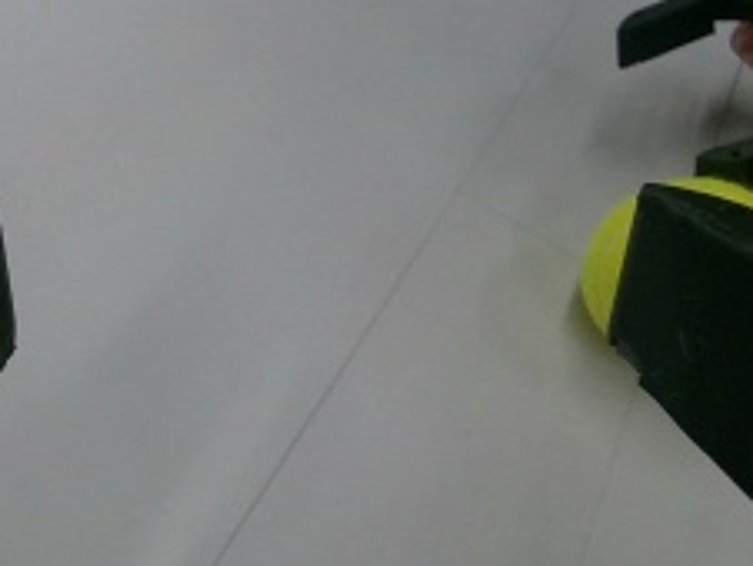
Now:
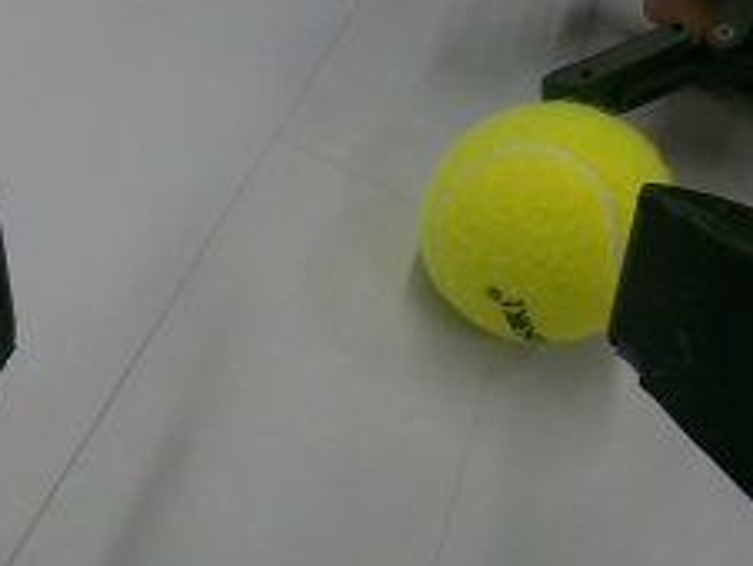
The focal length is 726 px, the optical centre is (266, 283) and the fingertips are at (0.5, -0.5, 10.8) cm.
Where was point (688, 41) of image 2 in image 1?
out of view
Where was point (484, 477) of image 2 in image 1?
[629, 477]
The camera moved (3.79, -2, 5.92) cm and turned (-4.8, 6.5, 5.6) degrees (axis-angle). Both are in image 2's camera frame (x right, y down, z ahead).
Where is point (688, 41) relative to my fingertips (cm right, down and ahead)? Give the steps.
In image 1: out of view, so can't triangulate
Depth by eye ≈ 20.4 cm
Right of the camera ≈ 12.0 cm
Down from the camera ≈ -6.9 cm
From the fingertips = (right, down, depth) − fingertips = (12.0, -6.9, 20.4) − (0.5, -0.5, 10.8) = (11.5, -6.4, 9.6) cm
If I closed now, would that point be between the fingertips? no
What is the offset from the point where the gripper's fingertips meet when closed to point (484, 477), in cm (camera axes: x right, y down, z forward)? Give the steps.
In image 1: (629, 477)
Lens distortion: small
Without the rotation = (629, 477) rotated by (4.8, -6.5, -5.6) degrees = (539, 376)
Disparity in y = 376 − 477 = -101 px
Pixels from centre = 376 − 283 = 93 px
Depth = (focal length × move down − pixels from centre × move ahead) / disparity = (726 × (-2) − 93 × 5.92) / (-101) = (-1452 − 550.56) / (-101) = -2002.56 / (-101) = 19.8 cm
Right of the camera = (x − centre x) × depth / focal length = (484 − 266) × 19.8 / 726 = 5.9 cm
Down from the camera = (y − centre y) × depth / focal length = (477 − 283) × 19.8 / 726 = 5.3 cm
From the fingertips = (right, down, depth) − fingertips = (5.9, 5.3, 19.8) − (0.5, -0.5, 10.8) = (5.4, 5.8, 9.0) cm
If I closed now, would that point be between the fingertips? no
